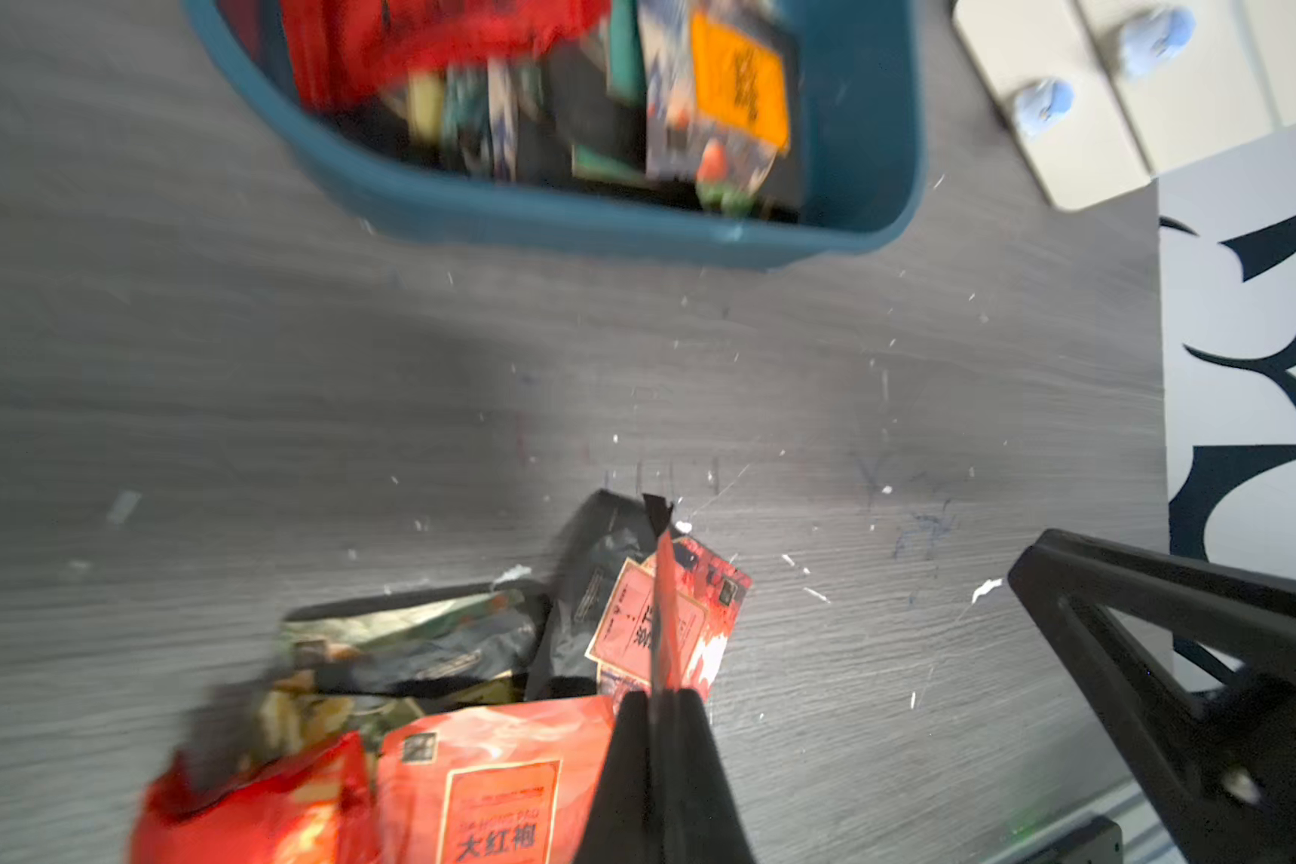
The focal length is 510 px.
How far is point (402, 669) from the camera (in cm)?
16.6
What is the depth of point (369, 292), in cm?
17.4
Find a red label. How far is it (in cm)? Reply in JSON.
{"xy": [624, 638], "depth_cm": 19.9}
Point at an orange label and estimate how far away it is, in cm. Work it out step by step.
Location: (504, 799)
Endpoints: (444, 826), (550, 839)
Apparent size = √((550 - 444)² + (839 - 826)²) = 107 px
Real size ≈ 3.7 cm
Depth = focal length · real size / apparent size = 510 · 3.7 / 107 = 17.6 cm
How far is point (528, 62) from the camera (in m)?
0.164
